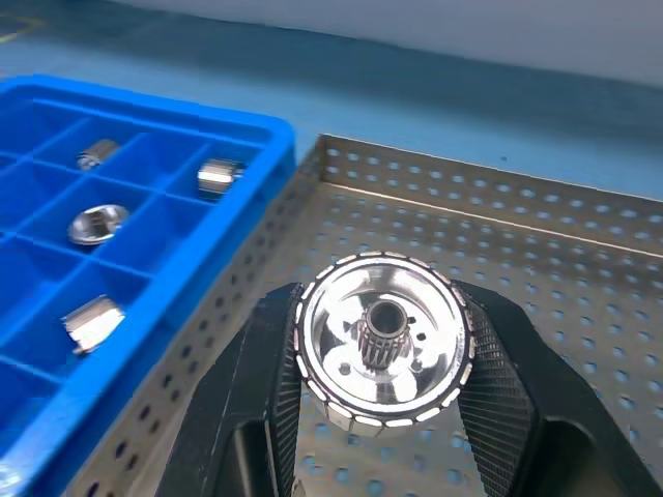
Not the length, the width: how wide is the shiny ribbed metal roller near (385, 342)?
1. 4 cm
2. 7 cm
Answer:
1
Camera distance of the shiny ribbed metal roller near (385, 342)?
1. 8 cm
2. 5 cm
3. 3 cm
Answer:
1
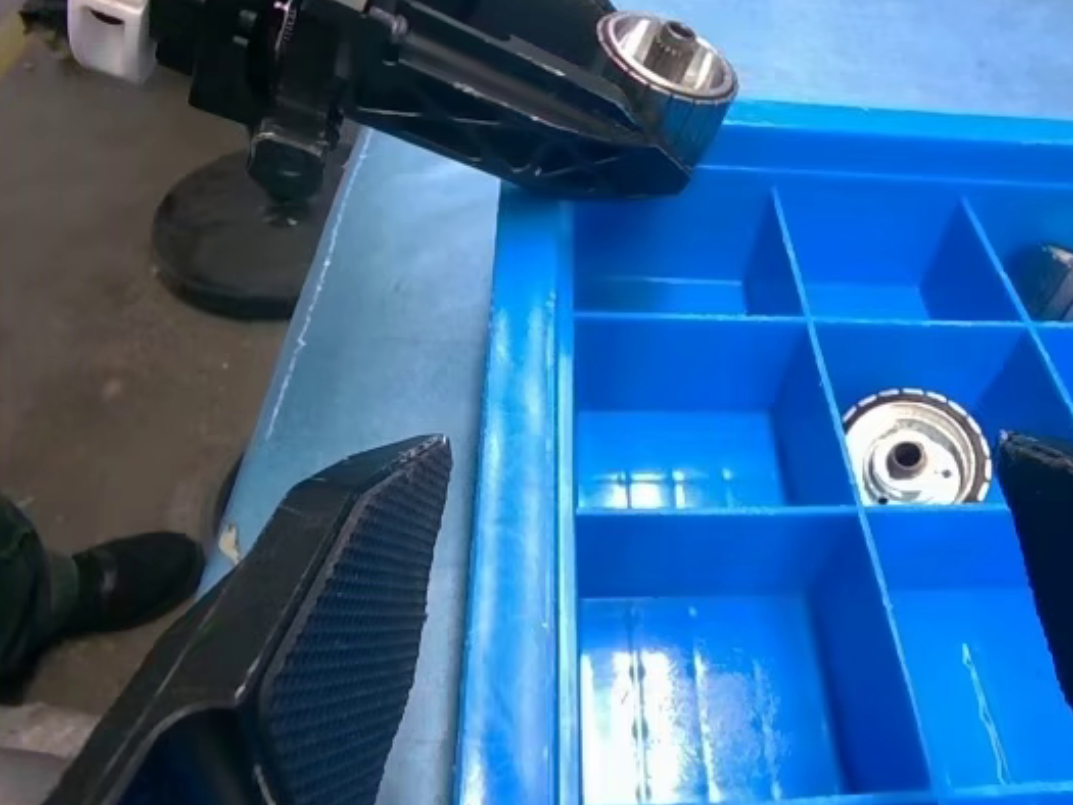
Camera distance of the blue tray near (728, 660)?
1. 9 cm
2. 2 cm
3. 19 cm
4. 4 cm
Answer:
3
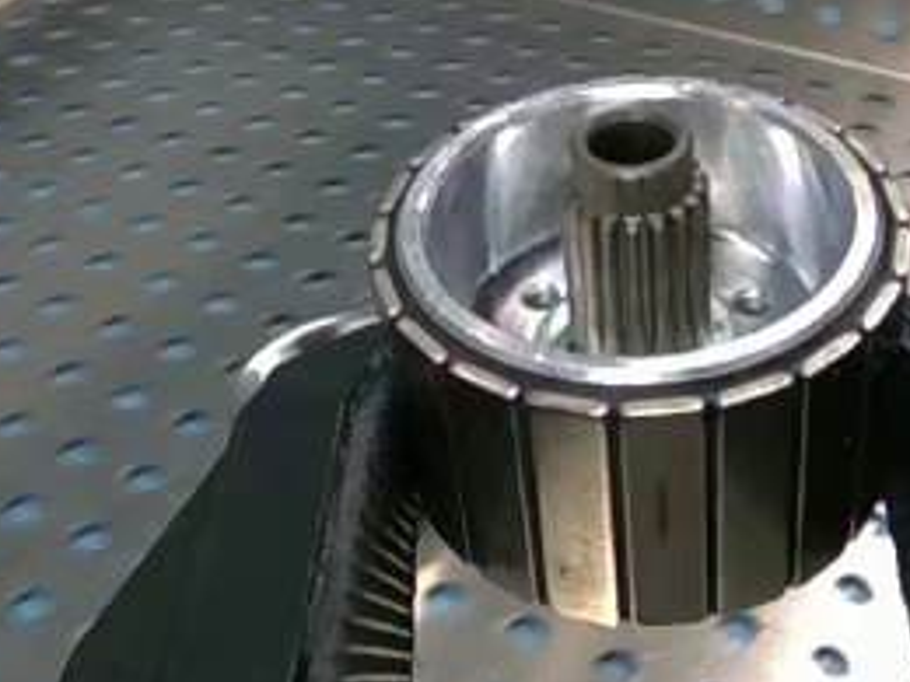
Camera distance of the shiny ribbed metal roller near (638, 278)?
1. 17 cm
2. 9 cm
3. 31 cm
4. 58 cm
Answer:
2
